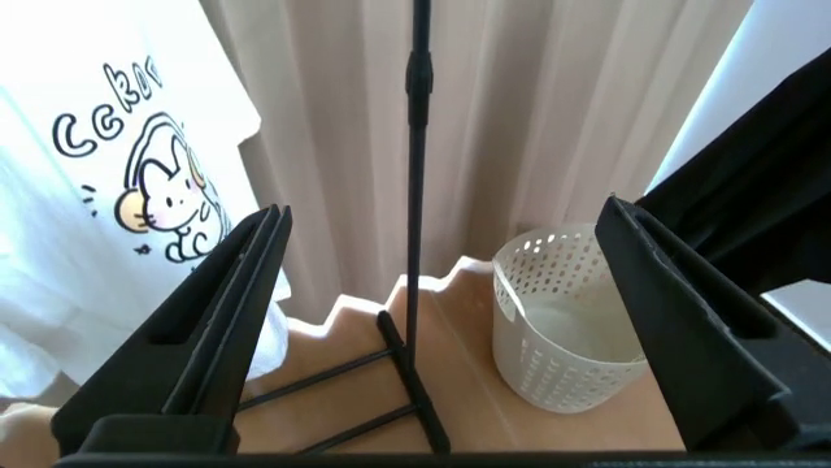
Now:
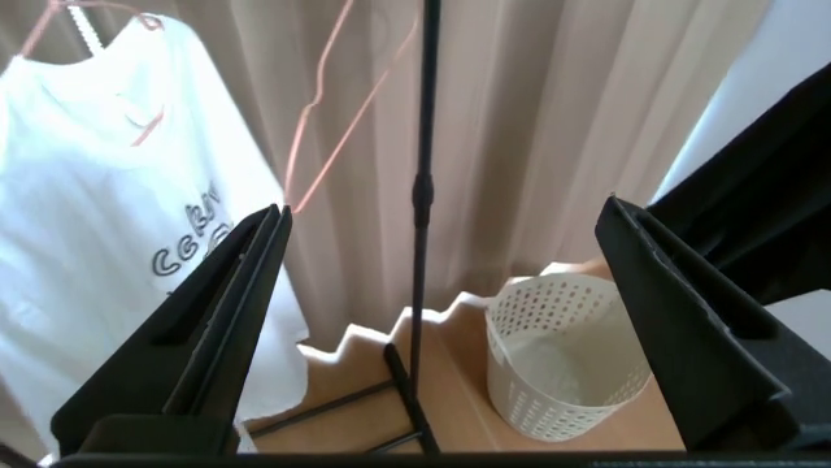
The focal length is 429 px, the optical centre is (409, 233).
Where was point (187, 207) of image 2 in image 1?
[107, 67]
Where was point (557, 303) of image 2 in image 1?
[569, 260]
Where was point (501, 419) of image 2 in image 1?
[510, 389]
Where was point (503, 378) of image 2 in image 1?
[513, 338]
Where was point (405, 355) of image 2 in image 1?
[401, 324]
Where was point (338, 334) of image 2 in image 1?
[327, 306]
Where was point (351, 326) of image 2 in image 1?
[341, 297]
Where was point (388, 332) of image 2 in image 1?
[383, 301]
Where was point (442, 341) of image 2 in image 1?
[441, 310]
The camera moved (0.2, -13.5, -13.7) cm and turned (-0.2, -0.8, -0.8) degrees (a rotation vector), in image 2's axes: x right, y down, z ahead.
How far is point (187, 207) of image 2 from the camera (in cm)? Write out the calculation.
Match in image 1: (107, 67)
Lens distortion: small
Without the rotation = (107, 67) rotated by (0.2, 0.8, 0.8) degrees = (118, 63)
Shift in y = 63 − 207 = -144 px
Pixels from centre = 63 − 233 = -170 px
Depth = (focal length × move down − pixels from centre × move ahead) / shift = (429 × (-13.5) − (-170) × (-13.7)) / (-144) = (-5791.5 − 2329) / (-144) = -8120.5 / (-144) = 56.4 cm
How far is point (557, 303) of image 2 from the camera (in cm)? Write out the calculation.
Match in image 1: (569, 260)
Lens distortion: small
Without the rotation = (569, 260) rotated by (0.2, 0.8, 0.8) degrees = (575, 261)
Shift in y = 261 − 303 = -42 px
Pixels from centre = 261 − 233 = 28 px
Depth = (focal length × move down − pixels from centre × move ahead) / shift = (429 × (-13.5) − 28 × (-13.7)) / (-42) = (-5791.5 − (-383.6)) / (-42) = -5407.9 / (-42) = 128.8 cm
